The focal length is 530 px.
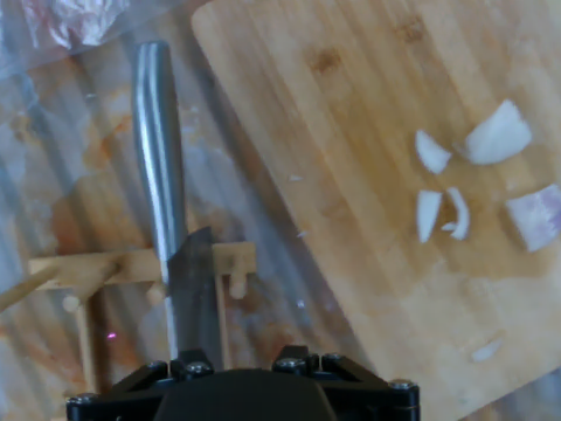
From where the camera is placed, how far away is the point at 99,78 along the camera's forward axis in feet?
1.205

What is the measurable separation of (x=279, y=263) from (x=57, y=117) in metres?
0.190

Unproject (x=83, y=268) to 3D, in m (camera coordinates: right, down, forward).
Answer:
(-0.137, 0.040, 0.361)

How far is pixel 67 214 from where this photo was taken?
0.373 metres

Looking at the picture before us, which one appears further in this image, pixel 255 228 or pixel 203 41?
pixel 255 228

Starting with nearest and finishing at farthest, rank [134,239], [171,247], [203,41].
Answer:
[171,247] → [203,41] → [134,239]

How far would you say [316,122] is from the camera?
14.32 inches

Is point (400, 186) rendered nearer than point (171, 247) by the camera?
No

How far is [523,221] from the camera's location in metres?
0.375

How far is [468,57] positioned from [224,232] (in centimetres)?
20.5

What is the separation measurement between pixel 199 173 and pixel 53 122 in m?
0.109

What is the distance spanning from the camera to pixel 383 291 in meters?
0.376

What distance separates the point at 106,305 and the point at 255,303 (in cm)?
10.9

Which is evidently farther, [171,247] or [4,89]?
[4,89]

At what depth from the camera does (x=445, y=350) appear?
0.383 m

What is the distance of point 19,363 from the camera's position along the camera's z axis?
0.379 meters

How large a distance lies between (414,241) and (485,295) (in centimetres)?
6.4

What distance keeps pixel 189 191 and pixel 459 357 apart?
22.6 centimetres

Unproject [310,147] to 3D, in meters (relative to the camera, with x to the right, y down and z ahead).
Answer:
(0.020, -0.043, 0.365)

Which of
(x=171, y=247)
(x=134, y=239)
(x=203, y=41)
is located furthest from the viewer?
(x=134, y=239)

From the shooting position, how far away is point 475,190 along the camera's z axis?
1.227 feet

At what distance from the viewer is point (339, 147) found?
1.201 ft

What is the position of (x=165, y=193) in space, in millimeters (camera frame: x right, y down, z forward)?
(-62, -9, 283)
